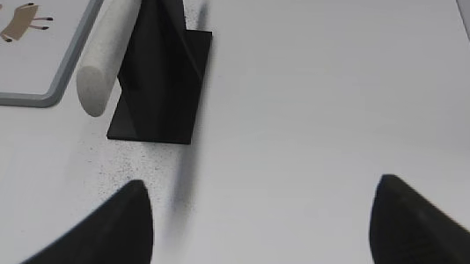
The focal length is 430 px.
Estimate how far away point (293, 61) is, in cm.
47.9
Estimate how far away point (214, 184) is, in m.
0.38
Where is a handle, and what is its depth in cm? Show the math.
Position in the image: (110, 42)
Edges: (90, 36), (126, 48)
Apparent size = sqrt((126 - 90)^2 + (48 - 36)^2) = 38 px
Actual size: about 2.4 cm
Distance = focal length * actual size / apparent size = 430 * 2.4 / 38 = 27.2 cm
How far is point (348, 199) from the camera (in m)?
0.38
